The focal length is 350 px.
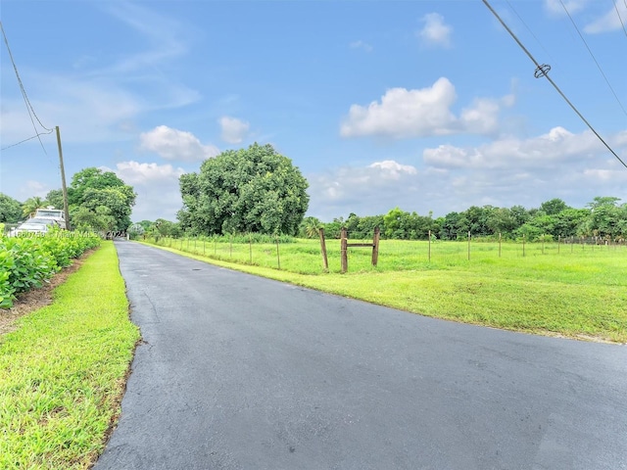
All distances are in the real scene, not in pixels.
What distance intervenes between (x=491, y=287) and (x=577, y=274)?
16.0ft

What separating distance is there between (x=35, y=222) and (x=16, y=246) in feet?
49.7

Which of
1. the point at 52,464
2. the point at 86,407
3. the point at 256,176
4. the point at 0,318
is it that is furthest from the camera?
the point at 256,176

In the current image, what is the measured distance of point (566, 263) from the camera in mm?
14398

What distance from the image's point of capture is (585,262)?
15.0 m

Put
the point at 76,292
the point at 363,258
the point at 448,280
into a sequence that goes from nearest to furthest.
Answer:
the point at 76,292
the point at 448,280
the point at 363,258

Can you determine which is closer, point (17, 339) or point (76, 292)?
point (17, 339)

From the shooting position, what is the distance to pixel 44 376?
3.25m

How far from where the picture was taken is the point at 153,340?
185 inches

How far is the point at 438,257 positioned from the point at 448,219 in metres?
50.8

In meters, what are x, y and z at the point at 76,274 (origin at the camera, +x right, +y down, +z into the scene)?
(-7.16, 1.20, 10.70)

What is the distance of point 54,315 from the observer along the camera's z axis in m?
5.52

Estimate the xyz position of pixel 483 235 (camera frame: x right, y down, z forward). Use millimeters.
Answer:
(26624, 77, 55375)

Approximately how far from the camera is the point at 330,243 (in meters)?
29.5

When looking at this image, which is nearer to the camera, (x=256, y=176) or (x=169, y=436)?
(x=169, y=436)

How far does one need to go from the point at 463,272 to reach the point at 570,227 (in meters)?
54.2

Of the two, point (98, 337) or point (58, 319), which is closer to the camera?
point (98, 337)

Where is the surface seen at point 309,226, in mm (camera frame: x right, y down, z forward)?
(-687, -1298, 55094)

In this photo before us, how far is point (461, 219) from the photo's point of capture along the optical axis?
194ft

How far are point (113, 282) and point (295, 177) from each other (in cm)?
3060

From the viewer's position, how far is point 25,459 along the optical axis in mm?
2150

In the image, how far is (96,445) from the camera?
2.37m

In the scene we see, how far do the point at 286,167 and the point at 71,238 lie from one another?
25236mm
